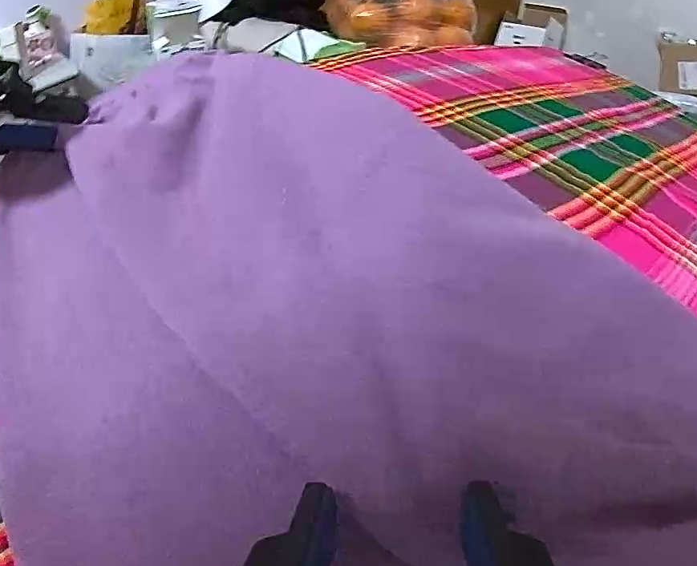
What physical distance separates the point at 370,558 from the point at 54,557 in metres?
0.090

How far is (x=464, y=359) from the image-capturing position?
0.145 meters

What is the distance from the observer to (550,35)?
1224mm

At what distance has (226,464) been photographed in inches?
5.10

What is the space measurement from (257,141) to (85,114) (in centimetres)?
14.5

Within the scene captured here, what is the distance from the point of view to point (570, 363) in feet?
0.465

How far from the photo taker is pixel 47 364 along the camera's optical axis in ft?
0.517

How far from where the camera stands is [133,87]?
337mm

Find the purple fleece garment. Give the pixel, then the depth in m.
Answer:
[325, 285], 0.172 m

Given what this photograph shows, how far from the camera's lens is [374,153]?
0.214m

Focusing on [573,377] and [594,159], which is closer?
[573,377]

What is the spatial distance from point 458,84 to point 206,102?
22.7cm

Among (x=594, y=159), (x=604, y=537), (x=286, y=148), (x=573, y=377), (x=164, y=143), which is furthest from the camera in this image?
(x=594, y=159)

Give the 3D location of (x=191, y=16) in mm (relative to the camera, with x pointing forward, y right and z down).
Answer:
(740, -280, -474)

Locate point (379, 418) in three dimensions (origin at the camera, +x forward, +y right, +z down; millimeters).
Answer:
(135, 9, 38)

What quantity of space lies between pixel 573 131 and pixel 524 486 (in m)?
0.316

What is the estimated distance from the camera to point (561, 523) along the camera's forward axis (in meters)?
0.112

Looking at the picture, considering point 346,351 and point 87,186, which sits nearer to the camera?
point 346,351
